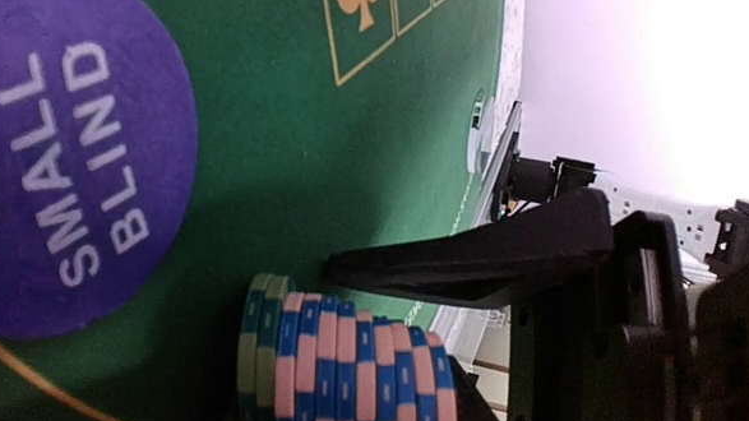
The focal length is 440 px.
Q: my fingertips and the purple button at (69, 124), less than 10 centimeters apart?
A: Yes
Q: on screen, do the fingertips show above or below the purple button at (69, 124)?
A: Below
